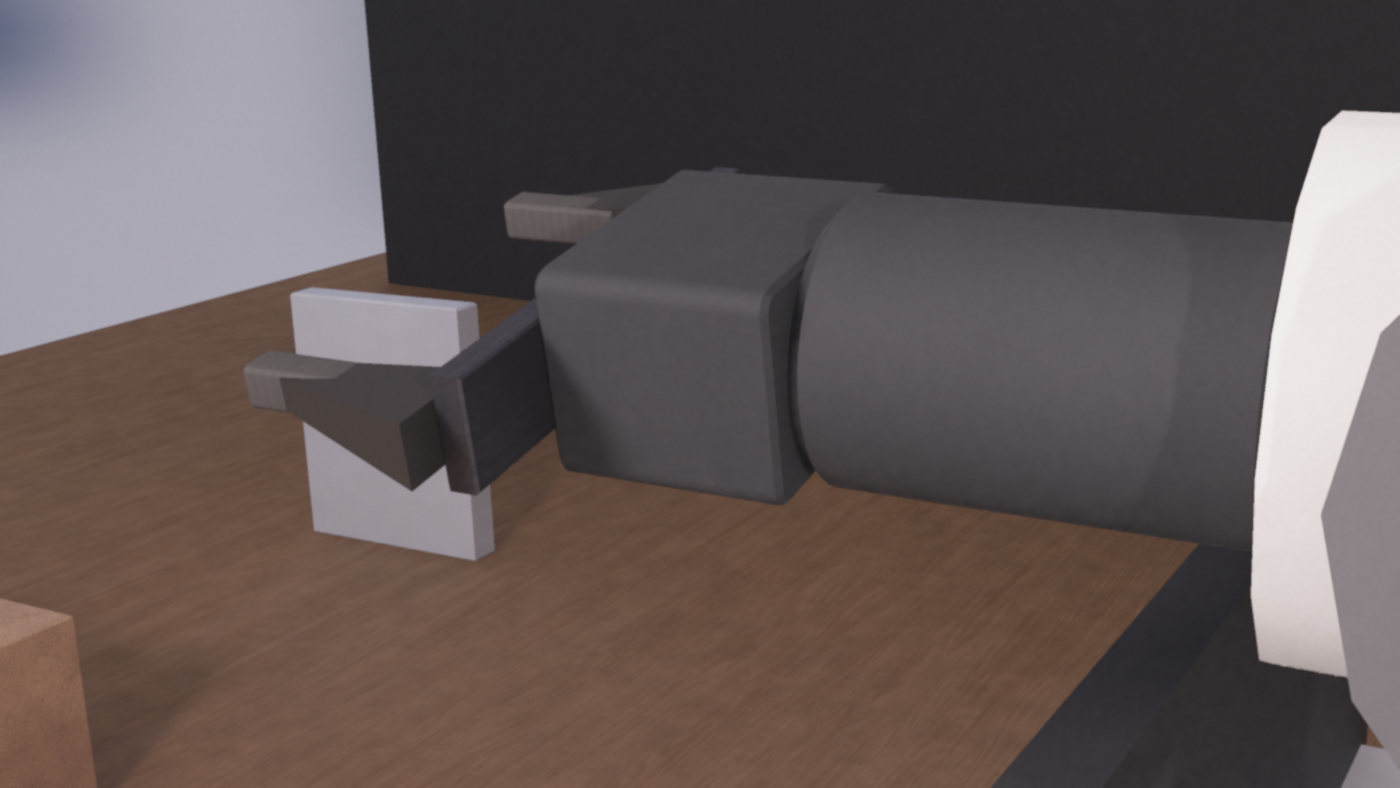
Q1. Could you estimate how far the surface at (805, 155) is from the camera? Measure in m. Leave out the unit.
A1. 4.35

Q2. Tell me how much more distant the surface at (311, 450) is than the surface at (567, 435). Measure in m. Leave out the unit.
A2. 2.80

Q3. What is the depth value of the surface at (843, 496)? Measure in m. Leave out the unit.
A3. 3.22

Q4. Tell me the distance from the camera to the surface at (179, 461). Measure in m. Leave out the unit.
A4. 3.60

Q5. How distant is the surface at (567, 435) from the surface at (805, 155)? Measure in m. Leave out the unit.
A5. 4.11

